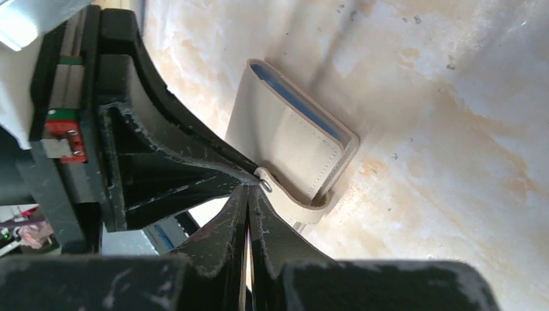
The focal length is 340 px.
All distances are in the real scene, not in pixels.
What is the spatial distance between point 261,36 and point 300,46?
0.03 metres

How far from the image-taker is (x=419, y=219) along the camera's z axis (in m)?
0.17

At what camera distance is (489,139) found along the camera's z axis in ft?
0.42

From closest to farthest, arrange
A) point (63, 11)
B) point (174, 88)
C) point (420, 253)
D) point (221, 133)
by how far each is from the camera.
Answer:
point (63, 11) < point (420, 253) < point (221, 133) < point (174, 88)

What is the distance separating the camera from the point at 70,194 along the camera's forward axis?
0.387 feet

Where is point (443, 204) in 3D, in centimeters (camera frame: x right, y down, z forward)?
(7.5, 2.2, 15.3)

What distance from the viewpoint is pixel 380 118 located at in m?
0.16

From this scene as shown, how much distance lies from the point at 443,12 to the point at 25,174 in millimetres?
153

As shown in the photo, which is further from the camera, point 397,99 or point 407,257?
point 407,257

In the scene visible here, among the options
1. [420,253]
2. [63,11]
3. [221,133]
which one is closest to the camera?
[63,11]

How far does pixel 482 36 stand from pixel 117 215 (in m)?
0.17

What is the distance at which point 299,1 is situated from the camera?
16.2cm

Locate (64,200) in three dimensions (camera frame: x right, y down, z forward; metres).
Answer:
(-0.075, 0.016, 0.116)

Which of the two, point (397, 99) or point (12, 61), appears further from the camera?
point (397, 99)

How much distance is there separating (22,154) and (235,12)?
0.14 metres

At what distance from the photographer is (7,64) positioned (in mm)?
79

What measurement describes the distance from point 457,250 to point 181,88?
0.22 meters

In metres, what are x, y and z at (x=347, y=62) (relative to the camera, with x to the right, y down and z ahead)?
(0.034, -0.044, 0.158)

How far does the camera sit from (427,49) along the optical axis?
5.18 inches

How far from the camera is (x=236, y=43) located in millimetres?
204

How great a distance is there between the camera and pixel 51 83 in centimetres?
9.7

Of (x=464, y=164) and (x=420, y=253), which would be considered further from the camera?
(x=420, y=253)

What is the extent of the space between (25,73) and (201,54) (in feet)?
0.51
